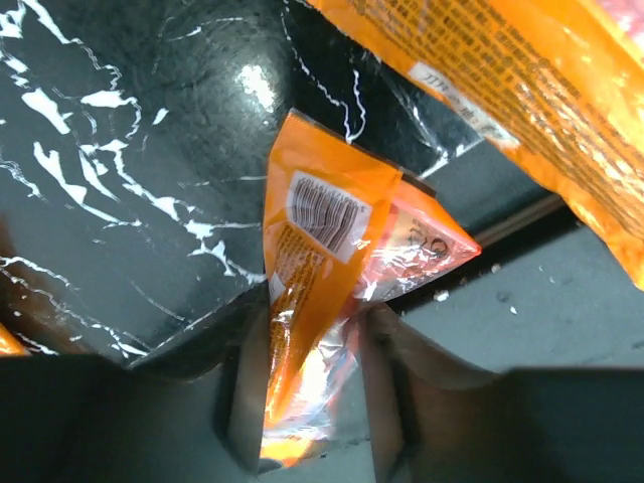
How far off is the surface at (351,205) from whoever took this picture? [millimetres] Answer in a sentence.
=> The surface at (351,205) has a depth from the camera of 106 mm.
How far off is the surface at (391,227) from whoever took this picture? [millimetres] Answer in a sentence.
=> The surface at (391,227) has a depth from the camera of 110 mm.
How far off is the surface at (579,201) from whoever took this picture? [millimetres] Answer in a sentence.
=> The surface at (579,201) has a depth from the camera of 105 mm.
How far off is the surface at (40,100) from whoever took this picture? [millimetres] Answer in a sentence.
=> The surface at (40,100) has a depth from the camera of 117 mm.
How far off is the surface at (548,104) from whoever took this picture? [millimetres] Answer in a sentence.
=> The surface at (548,104) has a depth from the camera of 81 mm.
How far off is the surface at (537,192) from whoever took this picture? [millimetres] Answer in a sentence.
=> The surface at (537,192) has a depth from the camera of 122 mm.
